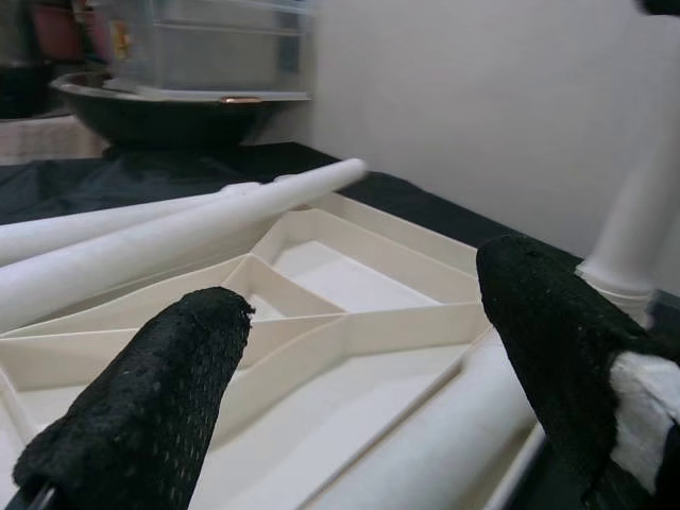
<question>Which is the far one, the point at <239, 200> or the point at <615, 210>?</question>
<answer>The point at <239, 200>, it's more distant.</answer>
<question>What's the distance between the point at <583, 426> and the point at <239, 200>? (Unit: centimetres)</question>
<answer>33.5 centimetres or so.</answer>
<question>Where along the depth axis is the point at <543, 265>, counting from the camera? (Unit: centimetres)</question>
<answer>About 8.4 centimetres.</answer>
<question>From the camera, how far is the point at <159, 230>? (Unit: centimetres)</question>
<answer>The camera is 30.8 centimetres from the point at <159, 230>.</answer>
